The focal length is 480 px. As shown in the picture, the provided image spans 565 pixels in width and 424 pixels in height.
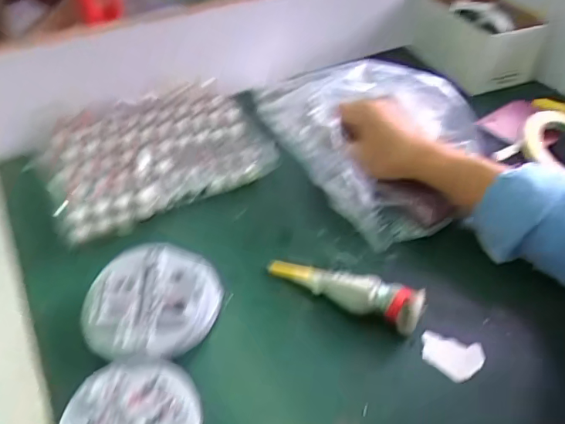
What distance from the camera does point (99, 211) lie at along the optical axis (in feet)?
1.658

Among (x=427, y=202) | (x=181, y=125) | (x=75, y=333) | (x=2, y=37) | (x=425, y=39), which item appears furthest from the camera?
(x=2, y=37)

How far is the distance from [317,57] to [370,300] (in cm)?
53.8

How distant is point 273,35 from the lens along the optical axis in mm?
767

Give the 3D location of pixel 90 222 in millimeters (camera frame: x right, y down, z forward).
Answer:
(-203, 11, 509)

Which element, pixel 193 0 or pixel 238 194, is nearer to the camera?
pixel 238 194

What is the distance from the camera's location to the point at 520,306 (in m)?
0.466

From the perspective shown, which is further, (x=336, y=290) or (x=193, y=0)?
(x=193, y=0)

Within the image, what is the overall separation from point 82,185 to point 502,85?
0.642m

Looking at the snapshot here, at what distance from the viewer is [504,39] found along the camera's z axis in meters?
0.670

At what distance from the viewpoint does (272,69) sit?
86.8 centimetres

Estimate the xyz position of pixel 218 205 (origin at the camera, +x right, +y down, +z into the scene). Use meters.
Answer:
(-0.072, -0.007, 0.543)

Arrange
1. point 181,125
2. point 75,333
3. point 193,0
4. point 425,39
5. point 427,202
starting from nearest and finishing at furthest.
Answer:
point 75,333
point 427,202
point 181,125
point 425,39
point 193,0

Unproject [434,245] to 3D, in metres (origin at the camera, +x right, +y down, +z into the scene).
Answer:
(0.158, 0.034, 0.499)

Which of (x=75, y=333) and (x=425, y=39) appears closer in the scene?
(x=75, y=333)

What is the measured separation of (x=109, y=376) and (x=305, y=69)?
2.143ft

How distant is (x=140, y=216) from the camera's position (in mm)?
521

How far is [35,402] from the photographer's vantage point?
392mm

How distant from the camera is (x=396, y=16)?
2.506 ft

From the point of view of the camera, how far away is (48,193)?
0.554 metres

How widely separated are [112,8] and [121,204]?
1885 millimetres

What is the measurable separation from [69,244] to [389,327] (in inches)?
13.34

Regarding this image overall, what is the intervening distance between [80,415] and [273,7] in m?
0.573
